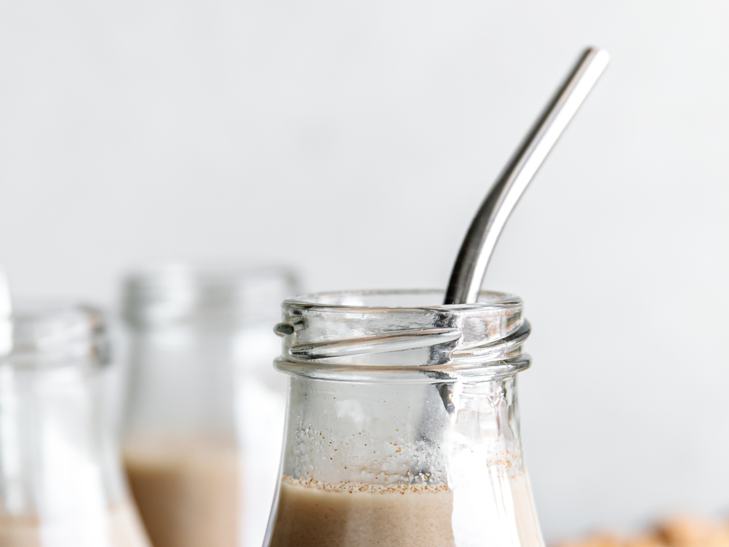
The bottle rim seen at [403, 336] is how far from the camera?
[1] 0.412 metres
[2] 0.716 metres
[3] 0.238 metres
Answer: [1] 0.412 metres
